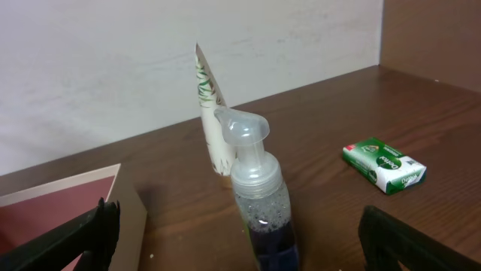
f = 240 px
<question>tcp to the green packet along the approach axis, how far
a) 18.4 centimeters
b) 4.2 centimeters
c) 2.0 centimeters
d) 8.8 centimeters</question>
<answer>a) 18.4 centimeters</answer>
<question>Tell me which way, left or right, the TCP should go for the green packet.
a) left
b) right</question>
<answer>b) right</answer>
